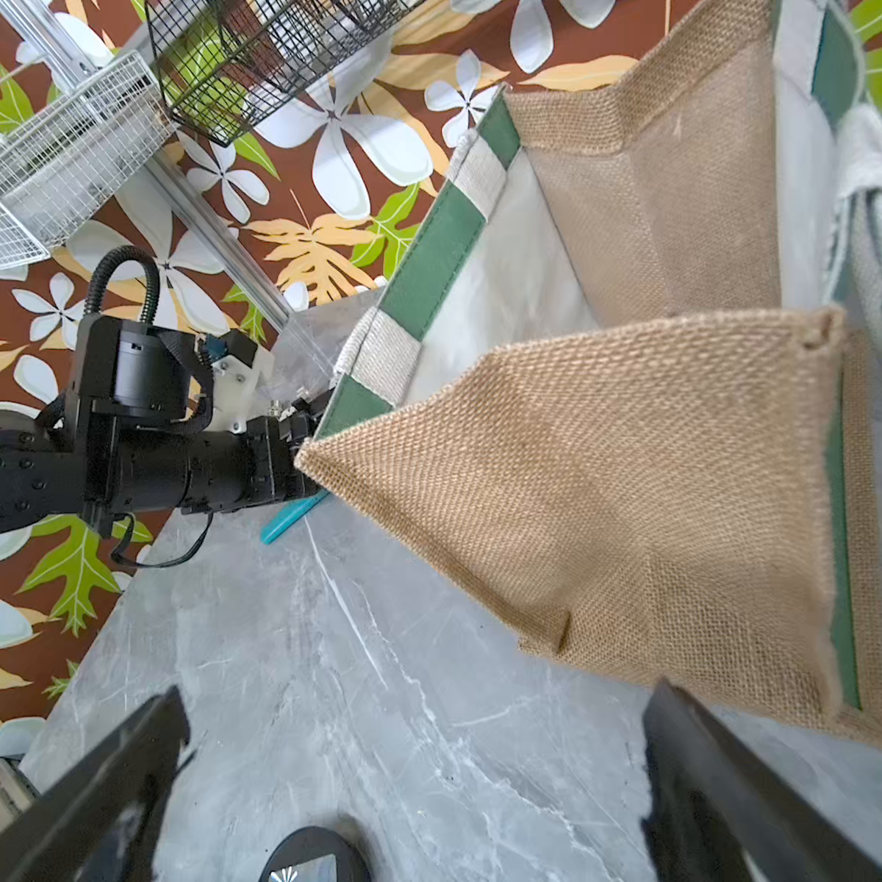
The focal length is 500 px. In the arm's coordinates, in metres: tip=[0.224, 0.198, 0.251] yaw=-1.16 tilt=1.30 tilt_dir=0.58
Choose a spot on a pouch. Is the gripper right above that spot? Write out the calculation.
Pouch: at (617, 497)
Going straight down, the gripper lands at: (666, 878)
Error right in the picture ≈ 0.044 m (measured in the arm's xy plane; from this camera angle, the point appears left of the landing spot)
Error up in the picture ≈ 0.108 m
Picture right, in the arm's axes = (cos(yaw), sin(yaw)) = (cos(-1.16), sin(-1.16)) = (0.399, -0.917)
Picture up, in the arm's axes = (-sin(yaw), cos(yaw)) = (0.917, 0.399)
Move = error right × picture right + error up × picture up = 0.044 × (0.399, -0.917) + 0.108 × (0.917, 0.399) = (0.117, 0.003) m
Goal = tip + move = (0.224, 0.198) + (0.117, 0.003) = (0.341, 0.201) m
Distance to move = √(0.117² + 0.003²) = 0.117 m
Lined up (within 0.02 m)? 0.117 ≥ 0.02, so no
